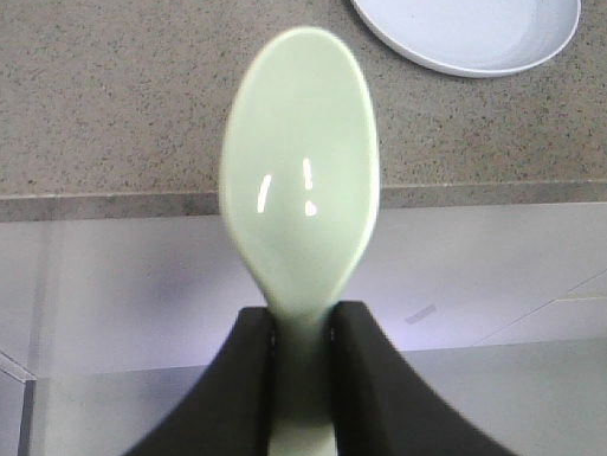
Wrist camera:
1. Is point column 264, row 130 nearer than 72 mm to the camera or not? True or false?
False
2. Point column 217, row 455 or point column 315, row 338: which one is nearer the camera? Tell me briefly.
That's point column 217, row 455.
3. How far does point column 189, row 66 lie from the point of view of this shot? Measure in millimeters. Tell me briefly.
488 mm, roughly.
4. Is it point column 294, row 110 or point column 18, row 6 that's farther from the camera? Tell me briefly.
Farther: point column 18, row 6
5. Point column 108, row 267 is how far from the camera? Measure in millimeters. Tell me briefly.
About 551 mm from the camera.
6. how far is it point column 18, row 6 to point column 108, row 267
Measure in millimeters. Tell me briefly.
Roughly 241 mm in a straight line.
